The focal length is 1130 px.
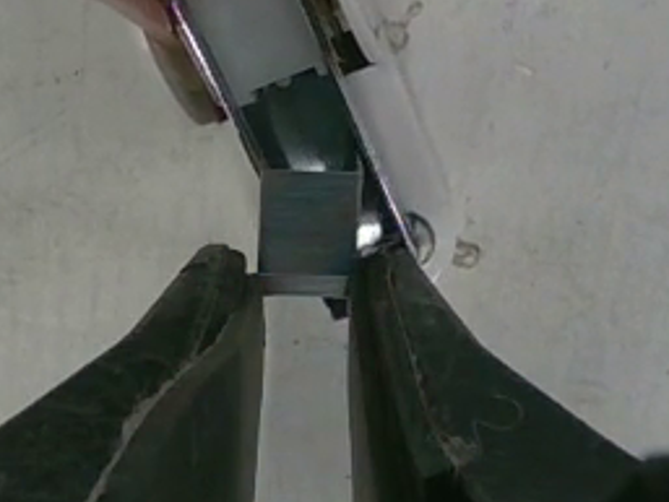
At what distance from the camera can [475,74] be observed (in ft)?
0.531

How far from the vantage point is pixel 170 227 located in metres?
0.173

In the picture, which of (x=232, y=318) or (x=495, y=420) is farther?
(x=232, y=318)

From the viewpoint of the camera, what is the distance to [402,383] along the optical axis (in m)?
0.097

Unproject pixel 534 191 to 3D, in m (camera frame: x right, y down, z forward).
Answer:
(0.030, -0.009, 0.170)

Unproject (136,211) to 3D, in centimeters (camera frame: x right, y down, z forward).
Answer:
(-3.0, -0.6, 17.2)

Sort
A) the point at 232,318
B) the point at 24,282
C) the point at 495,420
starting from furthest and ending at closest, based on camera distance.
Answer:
the point at 24,282, the point at 232,318, the point at 495,420

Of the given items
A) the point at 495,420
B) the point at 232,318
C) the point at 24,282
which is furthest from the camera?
the point at 24,282

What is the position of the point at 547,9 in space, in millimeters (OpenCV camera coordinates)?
(30, -34, 157)

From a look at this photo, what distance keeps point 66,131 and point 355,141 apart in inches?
1.89

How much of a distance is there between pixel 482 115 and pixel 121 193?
0.055 meters

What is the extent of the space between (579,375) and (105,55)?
0.090 m

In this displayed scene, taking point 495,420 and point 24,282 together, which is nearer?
point 495,420

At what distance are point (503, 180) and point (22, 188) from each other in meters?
0.072

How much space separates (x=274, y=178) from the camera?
0.144 m

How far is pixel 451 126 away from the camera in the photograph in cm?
16.5

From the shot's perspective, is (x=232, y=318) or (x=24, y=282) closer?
(x=232, y=318)

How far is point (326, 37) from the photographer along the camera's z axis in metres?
0.136

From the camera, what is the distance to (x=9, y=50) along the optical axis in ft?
0.525

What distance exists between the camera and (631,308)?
17.9cm

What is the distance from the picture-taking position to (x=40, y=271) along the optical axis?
17.6 cm

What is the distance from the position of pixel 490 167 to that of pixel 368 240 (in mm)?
33
